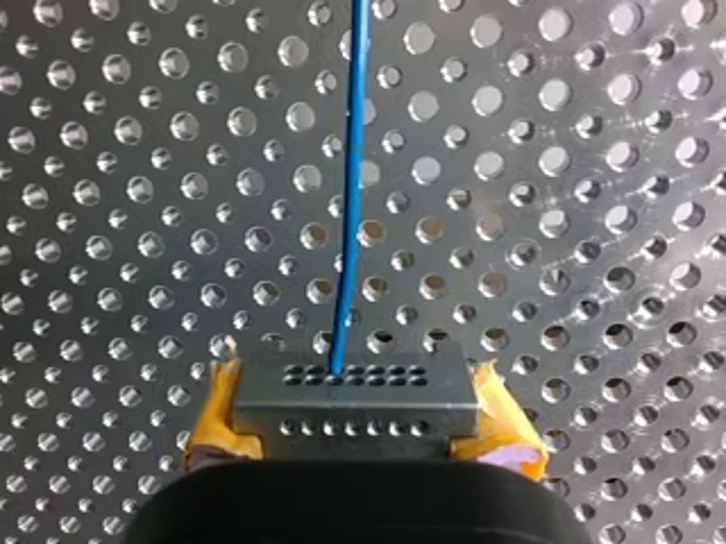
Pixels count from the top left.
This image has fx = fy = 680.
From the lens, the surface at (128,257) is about 24.7 centimeters away.
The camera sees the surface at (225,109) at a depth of 22.7 centimeters.
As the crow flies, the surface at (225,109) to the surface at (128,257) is 6.6 centimeters.
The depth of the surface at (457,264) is 23.4 centimeters.
